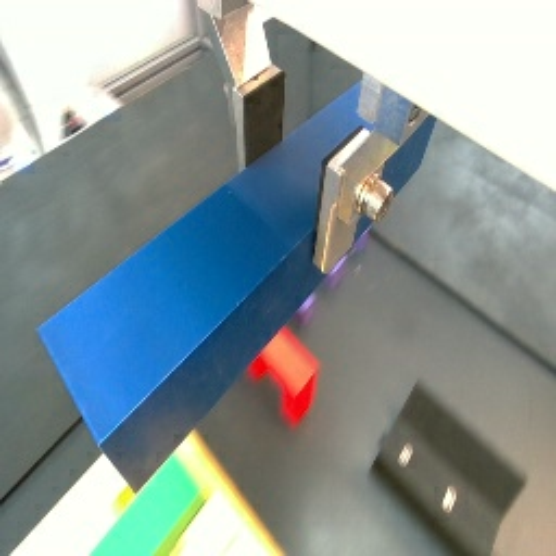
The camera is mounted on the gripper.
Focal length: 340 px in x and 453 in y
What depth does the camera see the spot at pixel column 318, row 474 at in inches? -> 14.5
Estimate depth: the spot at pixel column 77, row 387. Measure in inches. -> 4.1
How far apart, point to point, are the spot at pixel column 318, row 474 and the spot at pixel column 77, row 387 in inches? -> 12.4
